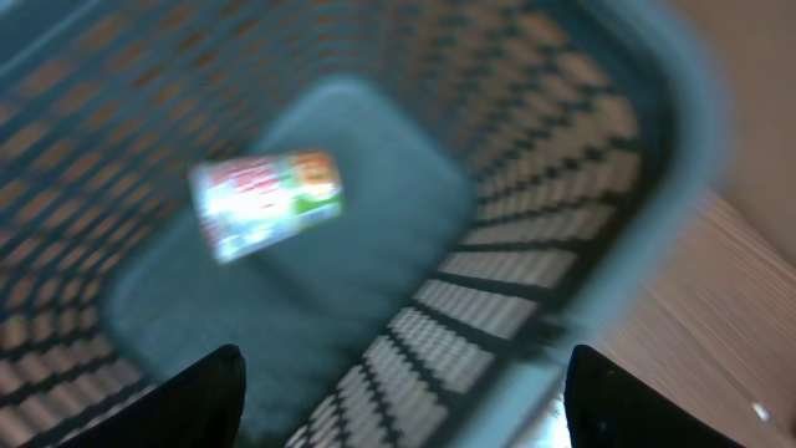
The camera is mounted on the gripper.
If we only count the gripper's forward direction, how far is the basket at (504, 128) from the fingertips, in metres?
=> 0.266 metres.
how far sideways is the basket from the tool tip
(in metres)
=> 0.086 metres right.
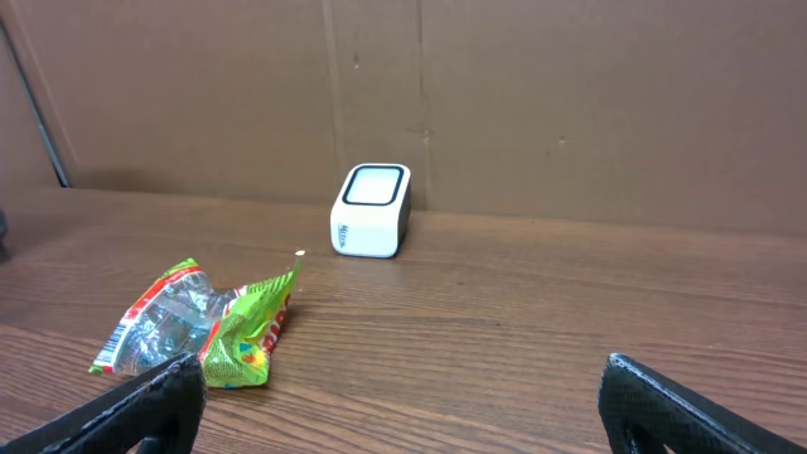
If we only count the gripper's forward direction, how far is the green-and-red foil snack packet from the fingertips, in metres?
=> 0.228 metres.
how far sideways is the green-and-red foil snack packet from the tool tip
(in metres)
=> 0.190 metres left.
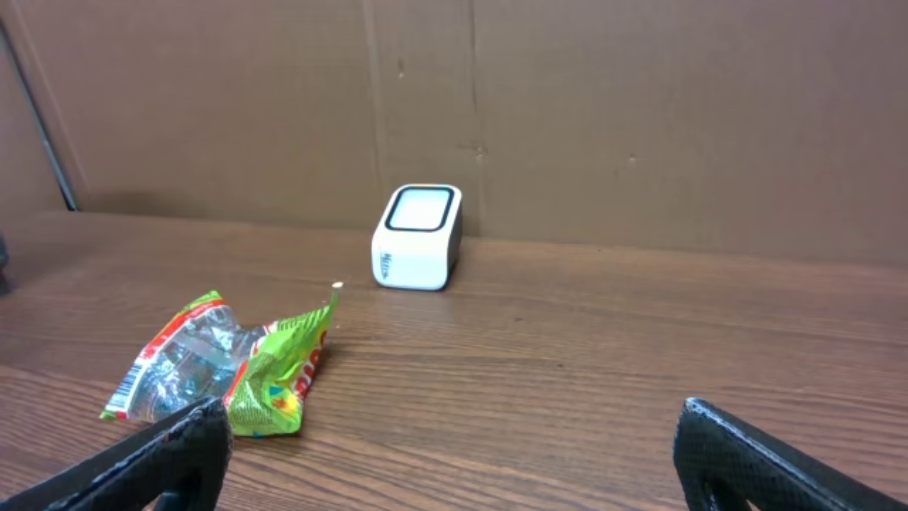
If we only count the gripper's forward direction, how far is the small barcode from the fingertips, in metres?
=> 0.182 metres.
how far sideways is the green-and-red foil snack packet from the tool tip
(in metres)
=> 0.195 metres left.
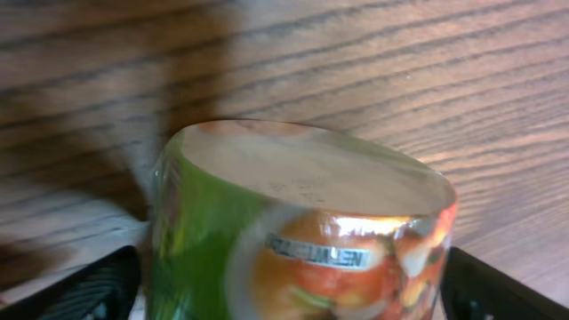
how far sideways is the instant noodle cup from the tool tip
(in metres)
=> 0.005 metres right.
